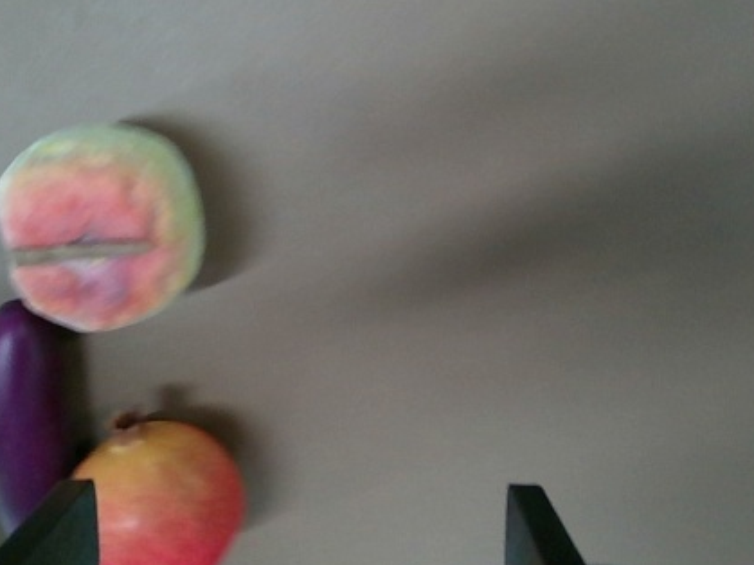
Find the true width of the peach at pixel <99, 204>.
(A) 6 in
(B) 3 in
B

